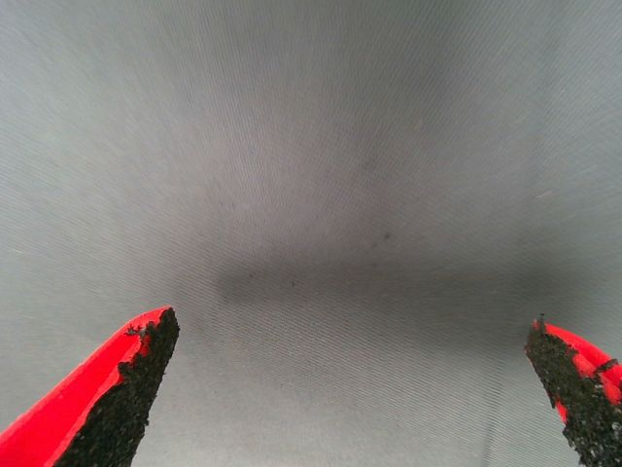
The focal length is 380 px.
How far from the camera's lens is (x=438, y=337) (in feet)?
0.372

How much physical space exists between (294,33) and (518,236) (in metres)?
0.072

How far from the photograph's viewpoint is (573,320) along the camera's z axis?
0.348ft

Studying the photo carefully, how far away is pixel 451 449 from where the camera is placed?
0.464ft

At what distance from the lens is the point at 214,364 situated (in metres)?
0.129

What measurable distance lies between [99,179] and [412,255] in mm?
86

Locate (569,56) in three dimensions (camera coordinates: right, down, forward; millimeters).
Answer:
(52, -38, 78)

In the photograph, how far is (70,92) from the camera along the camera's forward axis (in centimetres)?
9.0

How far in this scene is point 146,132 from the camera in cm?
9.3

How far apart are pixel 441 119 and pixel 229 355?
3.78 inches

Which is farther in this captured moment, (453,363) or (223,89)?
(453,363)

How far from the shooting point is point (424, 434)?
0.453 feet

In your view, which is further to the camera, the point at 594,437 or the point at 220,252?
the point at 220,252

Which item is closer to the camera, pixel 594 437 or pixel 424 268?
pixel 594 437

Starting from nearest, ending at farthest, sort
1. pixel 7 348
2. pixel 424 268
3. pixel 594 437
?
1. pixel 594 437
2. pixel 424 268
3. pixel 7 348

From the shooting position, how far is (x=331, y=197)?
0.311 ft

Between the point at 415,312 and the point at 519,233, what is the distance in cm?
3.6

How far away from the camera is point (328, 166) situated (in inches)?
3.61

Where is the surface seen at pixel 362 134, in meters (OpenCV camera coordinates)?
(0.010, -0.024, 0.088)

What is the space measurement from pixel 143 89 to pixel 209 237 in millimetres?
40

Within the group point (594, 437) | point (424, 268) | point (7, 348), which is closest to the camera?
point (594, 437)

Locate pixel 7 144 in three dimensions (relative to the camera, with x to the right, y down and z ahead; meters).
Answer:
(-0.081, -0.024, 0.098)

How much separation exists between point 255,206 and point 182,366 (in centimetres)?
7.0
